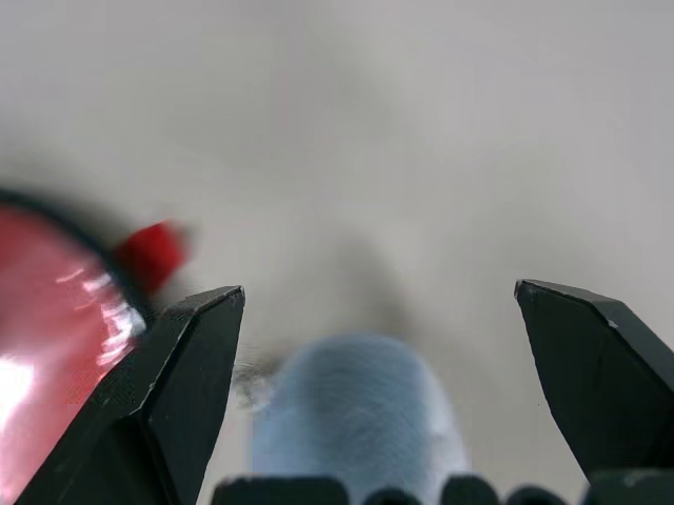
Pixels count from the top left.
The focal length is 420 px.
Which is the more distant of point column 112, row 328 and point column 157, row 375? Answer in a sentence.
Point column 112, row 328 lies farther out.
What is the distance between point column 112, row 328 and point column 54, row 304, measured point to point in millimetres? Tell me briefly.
Just about 26mm.
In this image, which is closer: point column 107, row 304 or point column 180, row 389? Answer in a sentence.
It's point column 180, row 389.
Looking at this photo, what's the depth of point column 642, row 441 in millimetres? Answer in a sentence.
I'd say 64mm.
